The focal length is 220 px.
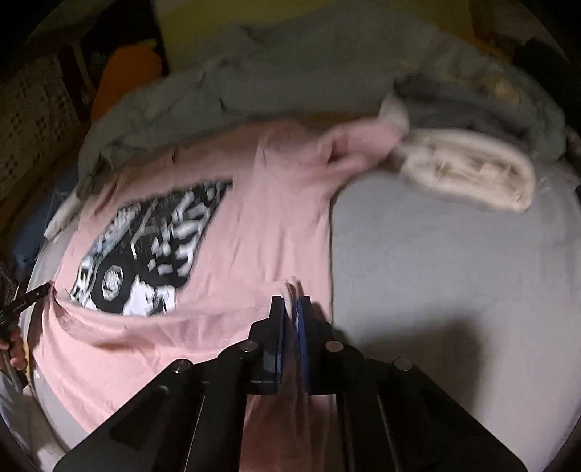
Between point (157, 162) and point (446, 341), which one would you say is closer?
point (446, 341)

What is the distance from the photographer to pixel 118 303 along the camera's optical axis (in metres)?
0.16

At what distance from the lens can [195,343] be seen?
126 millimetres

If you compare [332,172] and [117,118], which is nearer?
[332,172]

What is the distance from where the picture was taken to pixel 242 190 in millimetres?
221

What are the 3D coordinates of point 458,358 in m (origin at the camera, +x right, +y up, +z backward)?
(0.093, -0.063, -0.085)

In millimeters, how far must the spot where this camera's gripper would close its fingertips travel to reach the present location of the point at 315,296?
16

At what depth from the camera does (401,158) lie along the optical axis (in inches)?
7.42

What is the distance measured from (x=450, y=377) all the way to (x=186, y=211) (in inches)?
10.63

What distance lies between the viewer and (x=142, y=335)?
0.419 feet

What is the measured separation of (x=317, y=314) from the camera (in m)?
0.12

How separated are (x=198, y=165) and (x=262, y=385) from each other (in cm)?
33.0

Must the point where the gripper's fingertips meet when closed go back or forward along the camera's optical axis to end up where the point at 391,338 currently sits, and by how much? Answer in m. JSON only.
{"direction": "back", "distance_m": 0.025}

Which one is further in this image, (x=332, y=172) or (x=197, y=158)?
(x=197, y=158)

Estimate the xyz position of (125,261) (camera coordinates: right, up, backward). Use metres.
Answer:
(-0.185, -0.019, -0.201)

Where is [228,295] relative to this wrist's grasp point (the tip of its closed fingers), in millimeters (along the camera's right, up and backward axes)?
(-42, 2, -15)

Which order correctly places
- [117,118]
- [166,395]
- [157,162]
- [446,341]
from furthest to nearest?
[117,118], [157,162], [446,341], [166,395]

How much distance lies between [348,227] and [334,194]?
41mm

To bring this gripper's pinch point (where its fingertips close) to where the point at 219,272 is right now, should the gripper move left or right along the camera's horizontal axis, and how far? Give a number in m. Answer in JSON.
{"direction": "left", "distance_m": 0.053}

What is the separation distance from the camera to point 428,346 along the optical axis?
96 mm

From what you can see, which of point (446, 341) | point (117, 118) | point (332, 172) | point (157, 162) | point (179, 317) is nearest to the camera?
point (446, 341)

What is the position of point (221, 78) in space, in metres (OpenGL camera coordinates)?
(-0.156, 0.381, -0.389)

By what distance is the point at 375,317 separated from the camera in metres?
0.12

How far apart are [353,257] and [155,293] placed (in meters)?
0.16

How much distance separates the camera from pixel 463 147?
0.432ft

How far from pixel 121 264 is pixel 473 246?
337mm

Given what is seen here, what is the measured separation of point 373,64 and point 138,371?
51.8 cm
